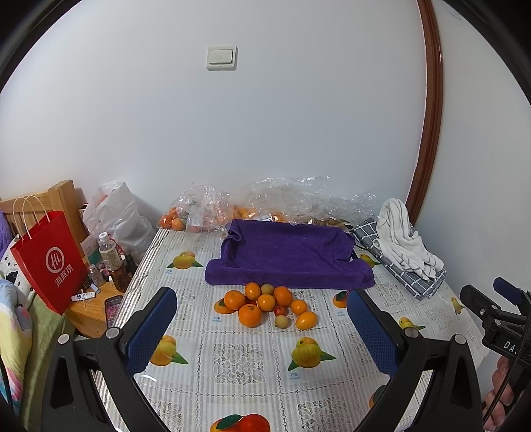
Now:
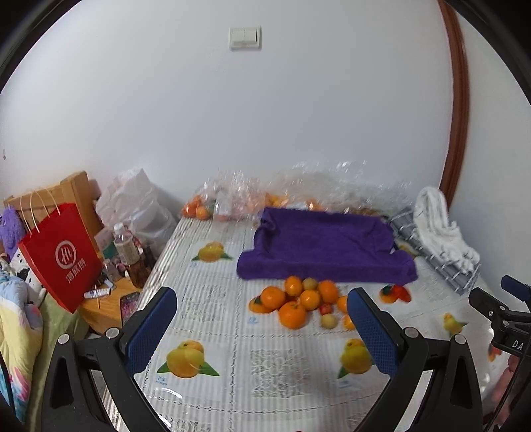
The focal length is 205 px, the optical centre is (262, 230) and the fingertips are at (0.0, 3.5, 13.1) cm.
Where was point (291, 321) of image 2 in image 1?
[248, 320]
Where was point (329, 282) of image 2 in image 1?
[283, 288]
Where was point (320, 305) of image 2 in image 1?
[274, 307]
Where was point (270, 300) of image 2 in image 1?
[231, 303]
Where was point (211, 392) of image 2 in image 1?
[181, 378]
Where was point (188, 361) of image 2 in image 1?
[162, 351]
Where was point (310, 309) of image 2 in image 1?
[266, 310]
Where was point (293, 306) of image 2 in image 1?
[250, 308]
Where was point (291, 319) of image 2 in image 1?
[248, 318]
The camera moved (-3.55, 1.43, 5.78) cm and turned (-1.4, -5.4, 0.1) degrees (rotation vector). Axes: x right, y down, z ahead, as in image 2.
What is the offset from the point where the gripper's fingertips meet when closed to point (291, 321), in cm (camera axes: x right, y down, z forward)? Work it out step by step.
Match in image 1: (248, 320)
Lens distortion: too large to triangulate
Depth ≈ 27.4 cm
Right of the camera ≈ 4.2 cm
Down from the camera ≈ 13.1 cm
From the fingertips = (right, down, depth) − fingertips = (4.2, 13.1, 27.4) − (0.0, 3.5, 13.1) = (4.2, 9.6, 14.3) cm
Between the fingers? no
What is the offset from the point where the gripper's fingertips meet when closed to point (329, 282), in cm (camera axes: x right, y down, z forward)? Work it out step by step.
Match in image 1: (283, 288)
Lens distortion: too large to triangulate
Depth ≈ 32.2 cm
Right of the camera ≈ 11.2 cm
Down from the camera ≈ 8.6 cm
From the fingertips = (right, down, depth) − fingertips = (11.2, 8.6, 32.2) − (0.0, 3.5, 13.1) = (11.2, 5.1, 19.1) cm
Between the fingers? no
